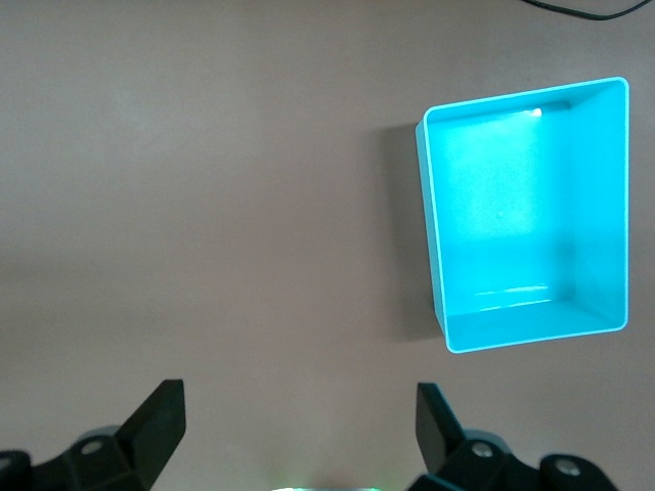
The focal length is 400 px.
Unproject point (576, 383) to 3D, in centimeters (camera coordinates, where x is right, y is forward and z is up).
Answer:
(40.4, 64.3, -22.3)

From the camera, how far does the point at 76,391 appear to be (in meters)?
0.660

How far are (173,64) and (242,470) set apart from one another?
664mm

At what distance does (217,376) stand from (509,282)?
0.490m

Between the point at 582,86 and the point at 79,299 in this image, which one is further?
the point at 79,299

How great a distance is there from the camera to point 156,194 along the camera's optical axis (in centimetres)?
59.0

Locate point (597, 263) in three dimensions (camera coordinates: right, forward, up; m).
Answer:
(0.371, 0.544, -0.023)

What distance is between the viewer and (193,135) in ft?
1.877

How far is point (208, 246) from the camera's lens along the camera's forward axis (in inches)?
23.84

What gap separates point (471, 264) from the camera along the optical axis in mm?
602

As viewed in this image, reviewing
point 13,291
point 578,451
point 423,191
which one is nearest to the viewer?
point 423,191

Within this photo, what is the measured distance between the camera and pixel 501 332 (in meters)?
0.549

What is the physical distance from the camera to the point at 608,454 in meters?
0.669

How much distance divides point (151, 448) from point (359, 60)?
543 millimetres

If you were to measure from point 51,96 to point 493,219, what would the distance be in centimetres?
66.8

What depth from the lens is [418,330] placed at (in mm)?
629

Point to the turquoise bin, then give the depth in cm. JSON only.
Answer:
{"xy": [603, 205], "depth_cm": 51.5}

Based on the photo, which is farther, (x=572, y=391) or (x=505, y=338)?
(x=572, y=391)
